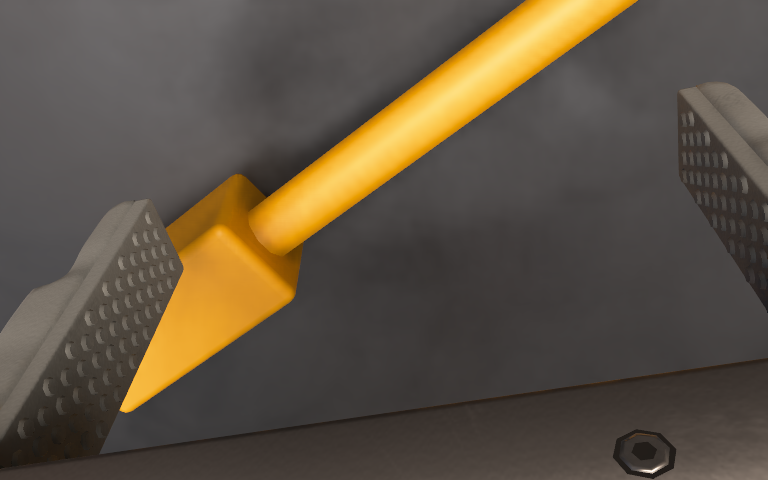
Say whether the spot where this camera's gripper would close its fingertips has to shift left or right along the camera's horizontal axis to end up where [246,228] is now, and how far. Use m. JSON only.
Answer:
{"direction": "left", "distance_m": 0.042}

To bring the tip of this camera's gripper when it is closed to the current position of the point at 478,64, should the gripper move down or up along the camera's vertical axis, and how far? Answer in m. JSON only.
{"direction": "up", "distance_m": 0.030}

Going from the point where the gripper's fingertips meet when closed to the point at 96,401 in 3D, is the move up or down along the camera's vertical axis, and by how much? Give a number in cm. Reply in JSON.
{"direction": "down", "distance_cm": 3.9}

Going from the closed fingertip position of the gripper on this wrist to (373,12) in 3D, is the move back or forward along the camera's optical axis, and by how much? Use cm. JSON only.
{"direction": "forward", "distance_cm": 2.8}

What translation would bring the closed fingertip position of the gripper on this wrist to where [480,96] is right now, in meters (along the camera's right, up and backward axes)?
(0.018, 0.023, -0.017)

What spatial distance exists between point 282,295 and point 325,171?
3.5 centimetres

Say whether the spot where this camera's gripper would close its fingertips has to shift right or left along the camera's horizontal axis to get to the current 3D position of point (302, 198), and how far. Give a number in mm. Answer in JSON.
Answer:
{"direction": "left", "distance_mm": 26}

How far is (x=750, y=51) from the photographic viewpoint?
0.597 ft

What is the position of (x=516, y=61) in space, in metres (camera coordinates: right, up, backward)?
(0.031, 0.042, -0.165)

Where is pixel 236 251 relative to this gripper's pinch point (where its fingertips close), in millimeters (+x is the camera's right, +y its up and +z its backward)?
(-43, -14, -29)

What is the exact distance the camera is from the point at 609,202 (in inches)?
8.20

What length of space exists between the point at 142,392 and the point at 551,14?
151mm

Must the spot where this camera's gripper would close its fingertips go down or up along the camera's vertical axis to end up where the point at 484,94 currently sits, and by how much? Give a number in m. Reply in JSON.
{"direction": "up", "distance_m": 0.023}

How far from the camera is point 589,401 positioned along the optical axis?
6.3cm

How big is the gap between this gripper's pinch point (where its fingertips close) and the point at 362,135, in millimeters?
32

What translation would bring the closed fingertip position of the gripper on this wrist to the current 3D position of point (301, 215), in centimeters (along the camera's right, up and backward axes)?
(-2.7, -0.5, -3.3)

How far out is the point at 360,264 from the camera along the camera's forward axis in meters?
0.224

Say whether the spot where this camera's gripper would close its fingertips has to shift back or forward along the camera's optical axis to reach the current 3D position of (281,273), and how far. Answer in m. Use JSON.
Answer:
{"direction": "forward", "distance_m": 0.038}

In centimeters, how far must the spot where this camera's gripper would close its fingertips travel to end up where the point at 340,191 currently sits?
3.4
